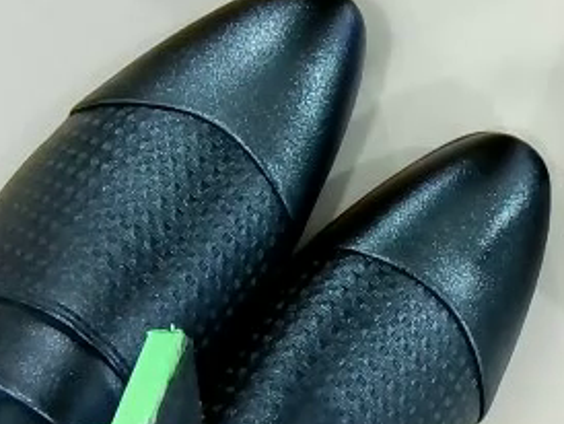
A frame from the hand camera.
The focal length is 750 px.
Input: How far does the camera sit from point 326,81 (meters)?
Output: Around 0.225 meters.
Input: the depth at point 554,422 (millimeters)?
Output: Around 257 millimeters.
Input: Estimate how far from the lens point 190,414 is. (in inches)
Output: Around 5.1 inches.
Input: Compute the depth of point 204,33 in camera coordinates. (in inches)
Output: Around 9.0 inches.
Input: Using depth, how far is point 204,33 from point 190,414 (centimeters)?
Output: Around 13.5 centimeters.
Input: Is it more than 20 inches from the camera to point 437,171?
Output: No.
